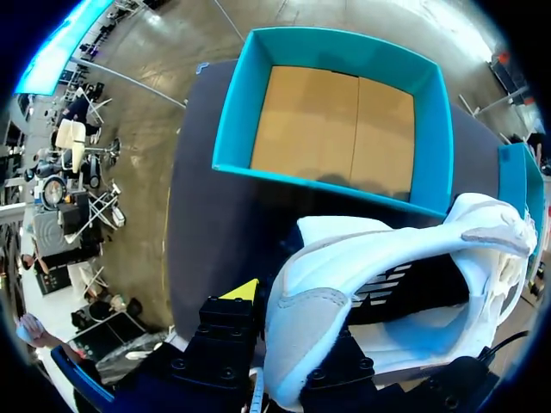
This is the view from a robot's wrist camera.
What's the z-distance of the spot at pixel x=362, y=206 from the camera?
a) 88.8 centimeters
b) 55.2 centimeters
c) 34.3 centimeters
c
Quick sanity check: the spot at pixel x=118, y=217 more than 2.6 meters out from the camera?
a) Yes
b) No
b
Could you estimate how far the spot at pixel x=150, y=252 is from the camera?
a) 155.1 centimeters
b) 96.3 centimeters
a
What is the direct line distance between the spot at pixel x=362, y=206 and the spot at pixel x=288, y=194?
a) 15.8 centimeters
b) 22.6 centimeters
a
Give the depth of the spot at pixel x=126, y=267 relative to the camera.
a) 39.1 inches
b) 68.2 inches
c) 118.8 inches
b
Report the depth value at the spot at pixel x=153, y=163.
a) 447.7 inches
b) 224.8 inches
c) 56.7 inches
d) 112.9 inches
c
